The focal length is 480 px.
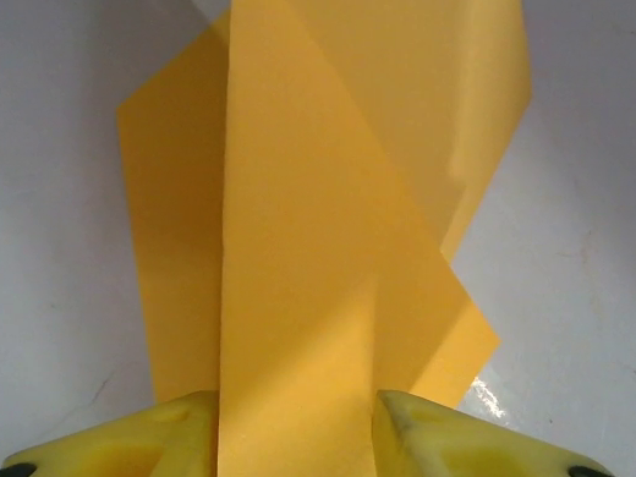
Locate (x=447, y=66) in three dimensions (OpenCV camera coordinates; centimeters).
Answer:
(3.7, -5.0, 14.2)

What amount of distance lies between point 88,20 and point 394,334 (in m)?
0.118

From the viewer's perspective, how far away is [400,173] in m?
0.138

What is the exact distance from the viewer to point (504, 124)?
16.5 centimetres

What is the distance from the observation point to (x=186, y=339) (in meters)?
0.111

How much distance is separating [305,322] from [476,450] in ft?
0.115

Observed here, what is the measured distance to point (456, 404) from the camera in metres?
0.128

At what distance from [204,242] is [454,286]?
0.234ft

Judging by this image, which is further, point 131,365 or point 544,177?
point 544,177

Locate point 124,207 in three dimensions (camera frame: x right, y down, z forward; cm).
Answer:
(-4.8, -0.8, 11.6)

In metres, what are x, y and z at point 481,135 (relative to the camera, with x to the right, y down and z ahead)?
(0.052, -0.033, 0.156)

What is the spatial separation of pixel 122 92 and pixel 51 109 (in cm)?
1.8

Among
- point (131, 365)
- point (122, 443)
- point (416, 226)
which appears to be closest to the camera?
point (122, 443)

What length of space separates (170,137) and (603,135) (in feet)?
0.515

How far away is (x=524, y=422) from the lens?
0.134 metres

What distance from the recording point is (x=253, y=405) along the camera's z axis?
0.083 meters

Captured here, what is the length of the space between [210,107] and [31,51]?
0.157ft

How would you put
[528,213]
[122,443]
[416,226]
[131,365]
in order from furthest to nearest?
[528,213], [416,226], [131,365], [122,443]

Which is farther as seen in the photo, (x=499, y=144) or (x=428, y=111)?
(x=499, y=144)

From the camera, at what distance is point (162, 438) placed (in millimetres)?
71

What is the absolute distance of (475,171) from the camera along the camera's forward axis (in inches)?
6.06

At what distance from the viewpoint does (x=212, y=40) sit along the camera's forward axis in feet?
0.459
